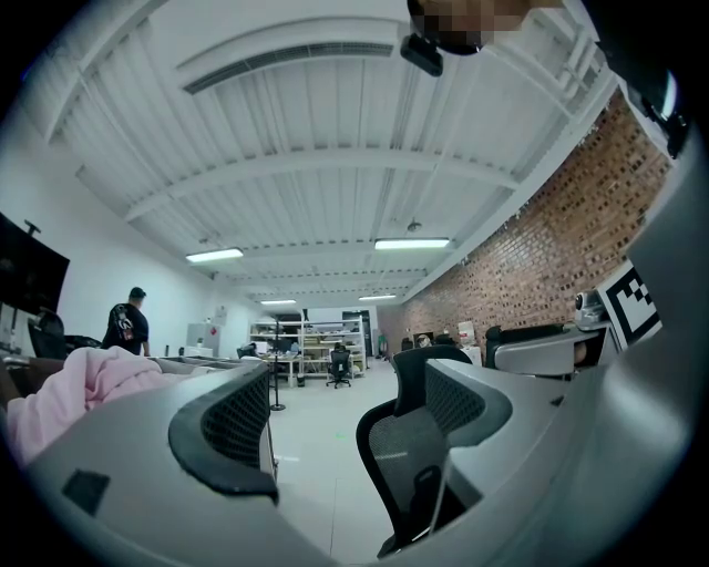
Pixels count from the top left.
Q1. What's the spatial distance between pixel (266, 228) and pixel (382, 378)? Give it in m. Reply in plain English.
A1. Going straight from pixel (266, 228) to pixel (382, 378) covers 4.803 m.

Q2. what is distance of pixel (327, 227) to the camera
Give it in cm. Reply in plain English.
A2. Relative to the camera, pixel (327, 227) sits at a depth of 263.4 cm.

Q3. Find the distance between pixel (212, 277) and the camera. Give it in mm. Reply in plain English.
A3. Measured from the camera, pixel (212, 277) is 3776 mm away.

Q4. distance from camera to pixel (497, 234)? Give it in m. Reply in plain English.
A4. From where the picture was taken, pixel (497, 234) is about 1.972 m away.

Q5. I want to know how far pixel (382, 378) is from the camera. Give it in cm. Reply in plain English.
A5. Seen from the camera, pixel (382, 378) lies at a depth of 446.5 cm.

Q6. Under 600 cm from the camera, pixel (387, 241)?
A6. Yes.

